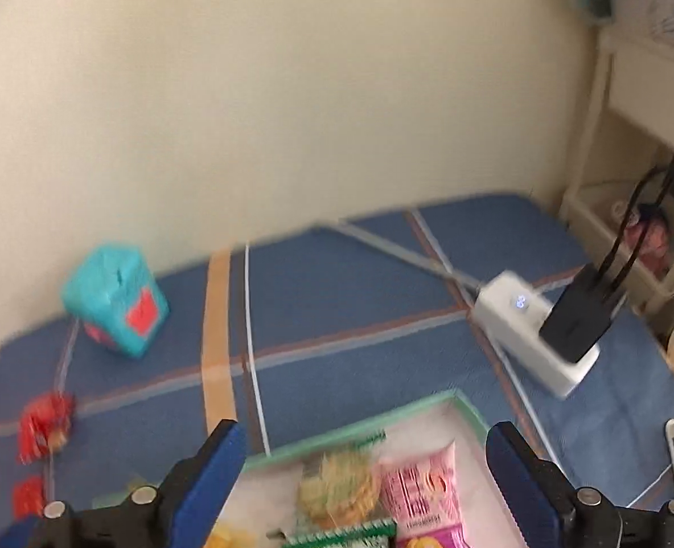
farther item, the surface at (328, 122) vs the surface at (285, 229): surface at (285, 229)
the surface at (72, 376) camera range (millimeters): 297
distance between the surface at (338, 484) and the surface at (382, 400) (millimeters): 89
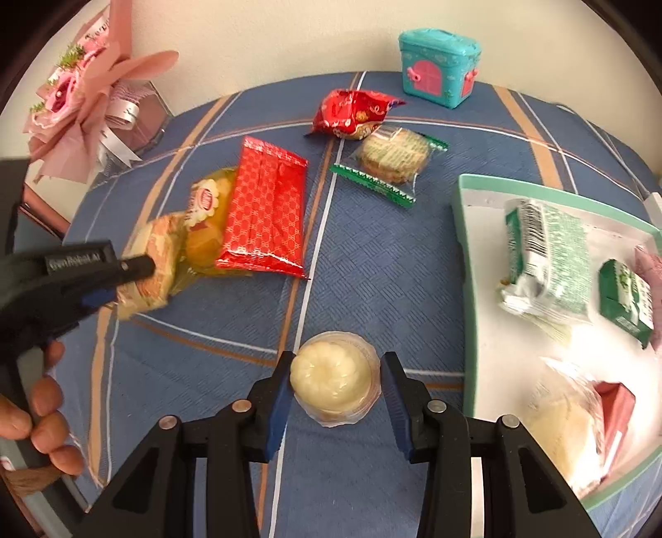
farther item, the surface at (247, 338) vs the surface at (290, 427): surface at (247, 338)
the surface at (478, 224) camera range (millimeters): 157
distance between the surface at (247, 338) and the surface at (268, 374) (millimeters): 29
